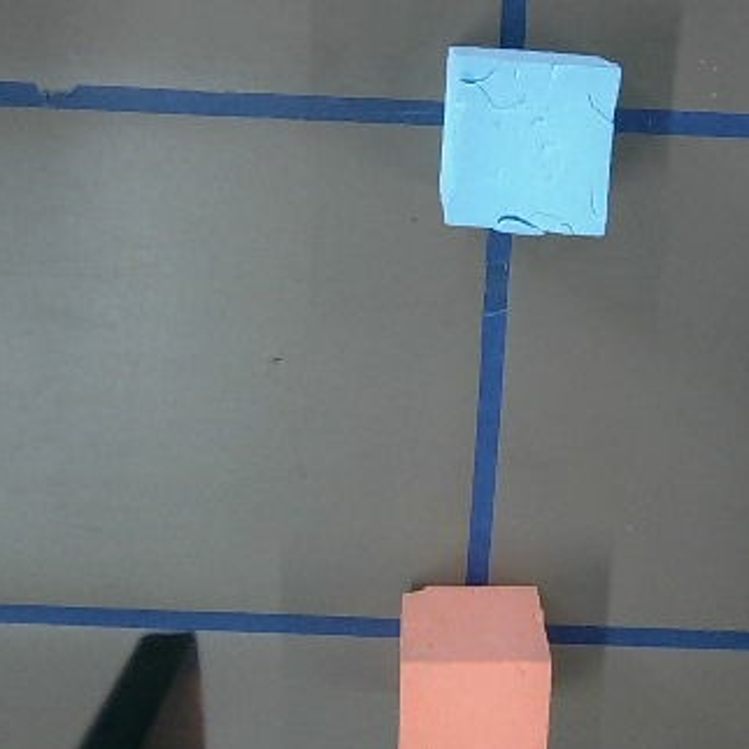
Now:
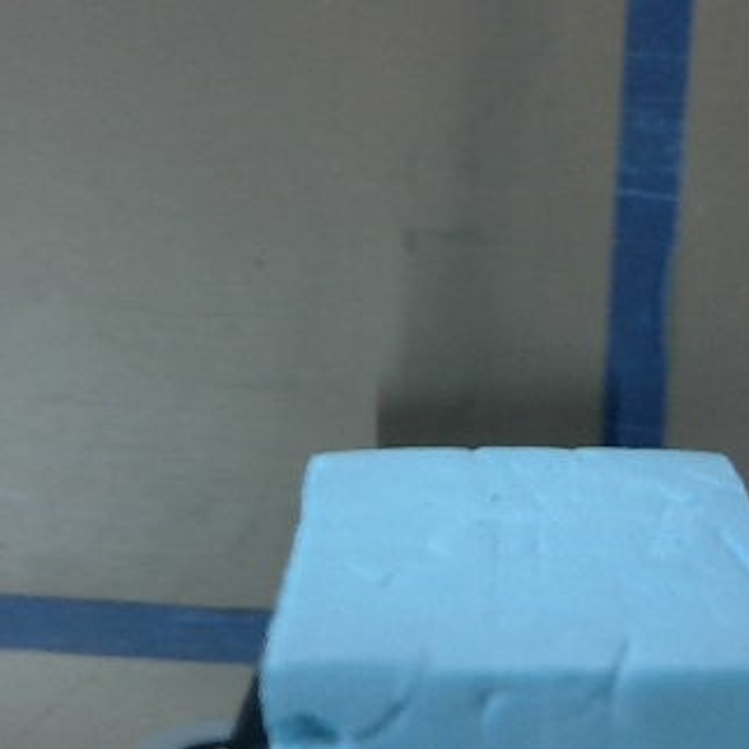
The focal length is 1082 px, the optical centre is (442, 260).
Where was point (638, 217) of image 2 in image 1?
out of view
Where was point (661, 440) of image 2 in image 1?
[526, 22]
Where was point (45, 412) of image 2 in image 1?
[276, 12]
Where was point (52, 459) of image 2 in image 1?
[278, 32]
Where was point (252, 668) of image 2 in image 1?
[360, 123]
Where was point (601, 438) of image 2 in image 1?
[501, 21]
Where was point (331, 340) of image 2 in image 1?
out of view
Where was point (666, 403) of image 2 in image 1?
[527, 6]
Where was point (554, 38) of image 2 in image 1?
out of view
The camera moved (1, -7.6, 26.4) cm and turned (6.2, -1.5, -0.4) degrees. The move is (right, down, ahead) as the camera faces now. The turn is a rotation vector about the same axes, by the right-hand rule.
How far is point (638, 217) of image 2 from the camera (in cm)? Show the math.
In image 1: out of view, so can't triangulate
Estimated depth ≈ 16.7 cm
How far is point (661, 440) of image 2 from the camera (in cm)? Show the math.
In image 1: (526, 22)
Lens distortion: small
With the camera's turn undone = (526, 22) rotated by (-6.2, 1.5, 0.4) degrees = (554, 143)
Parallax in y = 143 - 440 = -297 px
Pixels from centre = 143 - 260 = -117 px
Depth = (focal length · move down - pixels from centre · move ahead) / parallax = (1082 · (-7.6) - (-117) · 26.4) / (-297) = (-8223.2 - (-3088.8)) / (-297) = -5134.4 / (-297) = 17.3 cm
